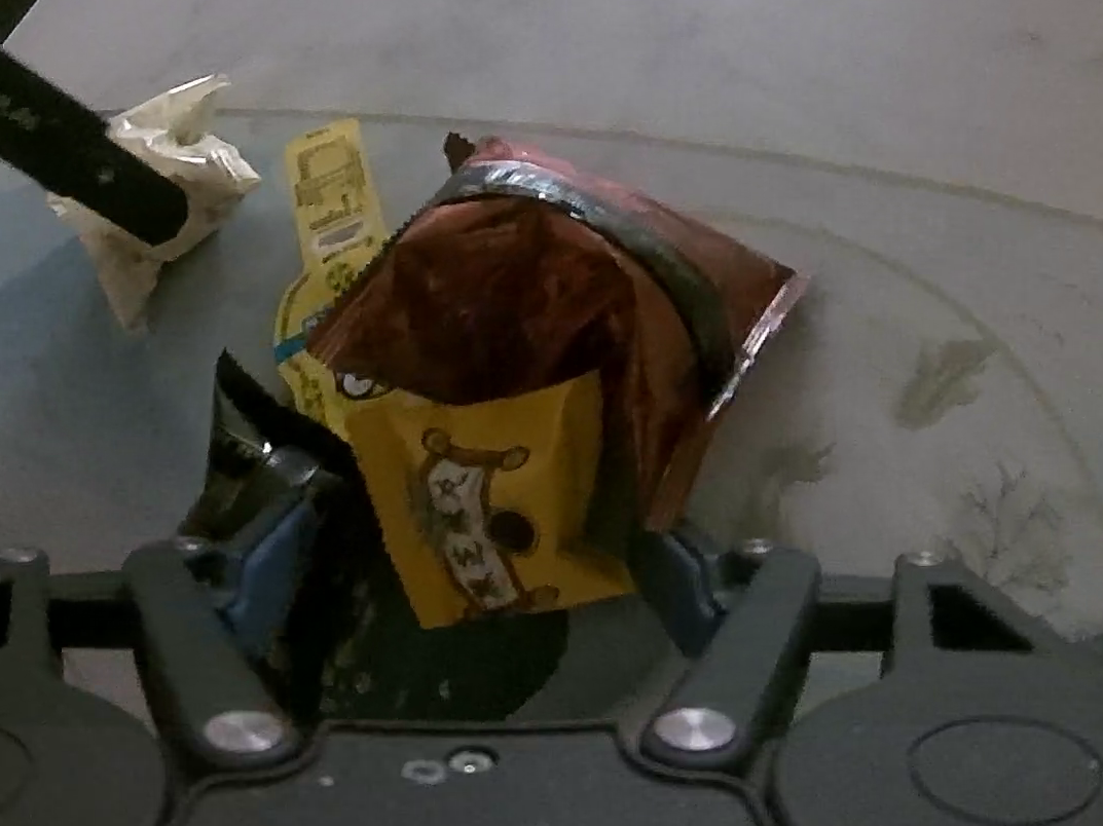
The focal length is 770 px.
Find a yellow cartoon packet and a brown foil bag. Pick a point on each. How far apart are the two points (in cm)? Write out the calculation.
Yellow cartoon packet: pixel (480, 493), depth ≈ 13.0 cm
Brown foil bag: pixel (531, 275), depth ≈ 13.2 cm
Gap across the image ≈ 3.8 cm
Depth gap = 13.2 - 13.0 = 0.2 cm
Distance = √(gap across the image² + depth gap²) = √(3.8² + 0.2²) = 3.8 cm
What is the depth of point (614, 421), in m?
0.130
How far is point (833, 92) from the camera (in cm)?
21.1
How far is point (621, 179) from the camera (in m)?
0.219
